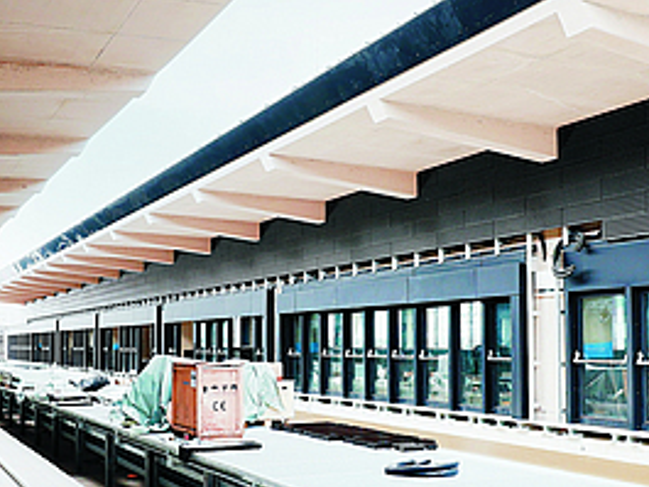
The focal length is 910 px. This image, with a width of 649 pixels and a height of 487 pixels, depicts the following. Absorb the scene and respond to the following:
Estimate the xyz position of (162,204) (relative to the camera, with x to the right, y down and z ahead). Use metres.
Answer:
(-2.82, -0.65, 16.24)

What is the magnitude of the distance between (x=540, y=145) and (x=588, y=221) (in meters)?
1.11

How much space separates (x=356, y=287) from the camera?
14686 millimetres

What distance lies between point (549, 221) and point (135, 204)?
9311 mm

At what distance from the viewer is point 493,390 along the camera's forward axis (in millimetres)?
11551

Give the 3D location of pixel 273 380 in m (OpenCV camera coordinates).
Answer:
(-0.46, 1.26, 8.24)

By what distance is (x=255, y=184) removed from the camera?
46.8ft

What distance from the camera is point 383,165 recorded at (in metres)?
12.8

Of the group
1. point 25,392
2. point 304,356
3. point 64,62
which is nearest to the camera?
point 64,62

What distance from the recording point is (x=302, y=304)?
16497 millimetres

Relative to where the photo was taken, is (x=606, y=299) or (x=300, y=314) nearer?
(x=606, y=299)

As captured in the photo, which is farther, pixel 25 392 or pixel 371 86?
pixel 25 392

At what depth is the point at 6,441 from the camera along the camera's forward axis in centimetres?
796

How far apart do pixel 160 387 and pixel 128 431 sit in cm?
48

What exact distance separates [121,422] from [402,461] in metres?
3.73

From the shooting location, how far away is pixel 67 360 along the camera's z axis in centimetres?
4064

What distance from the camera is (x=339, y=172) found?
501 inches

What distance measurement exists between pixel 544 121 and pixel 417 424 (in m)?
3.95

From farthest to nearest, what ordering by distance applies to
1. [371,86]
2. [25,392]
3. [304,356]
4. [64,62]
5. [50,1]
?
1. [304,356]
2. [25,392]
3. [371,86]
4. [64,62]
5. [50,1]

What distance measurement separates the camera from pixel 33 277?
1382 inches

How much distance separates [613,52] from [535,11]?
1039 millimetres

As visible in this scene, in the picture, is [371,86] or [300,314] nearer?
[371,86]

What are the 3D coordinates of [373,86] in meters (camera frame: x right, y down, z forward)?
(0.51, -1.57, 9.42)
